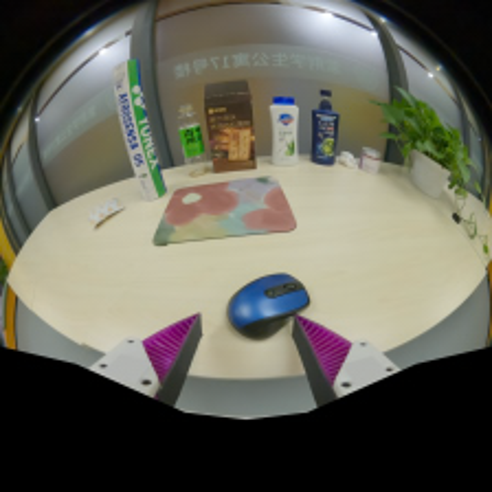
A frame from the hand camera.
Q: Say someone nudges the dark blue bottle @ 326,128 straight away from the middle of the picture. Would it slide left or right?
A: right
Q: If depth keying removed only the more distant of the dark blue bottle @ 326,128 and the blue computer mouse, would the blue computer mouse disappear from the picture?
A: no
